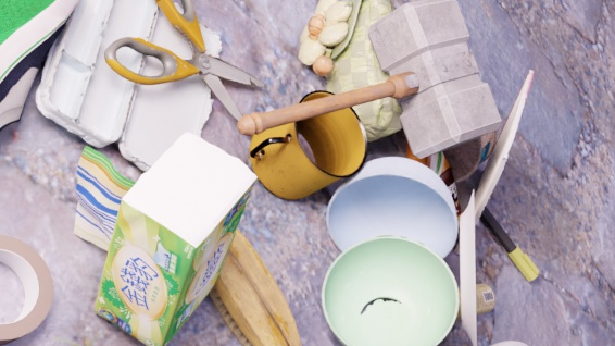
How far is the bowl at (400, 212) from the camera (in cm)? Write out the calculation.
Opposite edges: (325, 212), (457, 212)
Real span ≈ 15.2 cm
Span in the image = 457 − 325 = 132 px
Focal length ≈ 1000 px
Depth = focal length × real span / span in the image = 1000 × 15.2 / 132 = 115.2 cm
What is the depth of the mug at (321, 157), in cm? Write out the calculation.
Opposite edges: (252, 170), (364, 133)
Real span ≈ 13.1 cm
Span in the image = √((364 − 252)² + (170 − 133)²) = 118 px
Depth = focal length × real span / span in the image = 1000 × 13.1 / 118 = 111.0 cm
